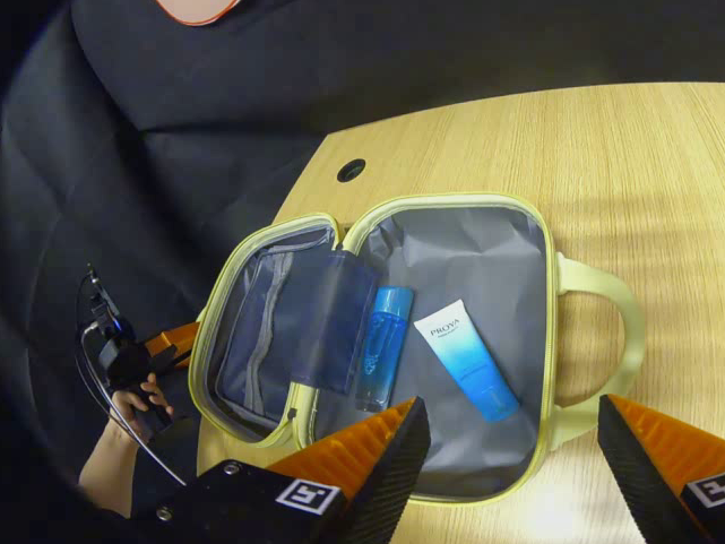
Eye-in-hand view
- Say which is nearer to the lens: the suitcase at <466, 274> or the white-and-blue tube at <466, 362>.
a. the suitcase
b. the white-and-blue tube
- b.
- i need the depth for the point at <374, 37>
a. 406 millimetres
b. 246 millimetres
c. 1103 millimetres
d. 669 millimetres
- a.
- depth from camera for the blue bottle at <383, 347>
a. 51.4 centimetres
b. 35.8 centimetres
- b.
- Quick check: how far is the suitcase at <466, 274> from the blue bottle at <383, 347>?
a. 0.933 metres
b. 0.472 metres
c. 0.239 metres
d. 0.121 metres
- d.
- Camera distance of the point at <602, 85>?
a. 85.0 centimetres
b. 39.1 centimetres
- b.
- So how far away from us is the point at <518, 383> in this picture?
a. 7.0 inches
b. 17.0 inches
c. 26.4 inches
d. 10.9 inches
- d.
